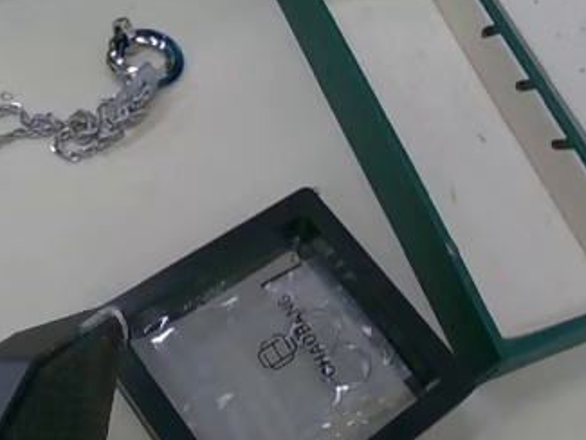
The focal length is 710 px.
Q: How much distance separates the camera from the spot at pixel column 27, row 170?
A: 20.4 centimeters.
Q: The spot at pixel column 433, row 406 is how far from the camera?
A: 16.6 centimeters.
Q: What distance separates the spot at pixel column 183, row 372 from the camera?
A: 17.0 centimeters.
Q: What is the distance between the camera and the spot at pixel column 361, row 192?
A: 21.6 centimeters.
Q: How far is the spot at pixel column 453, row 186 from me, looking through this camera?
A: 20.9 centimeters.
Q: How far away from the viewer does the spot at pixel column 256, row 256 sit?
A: 18.5 centimeters.
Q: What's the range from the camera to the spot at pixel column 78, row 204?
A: 20.1 centimeters.
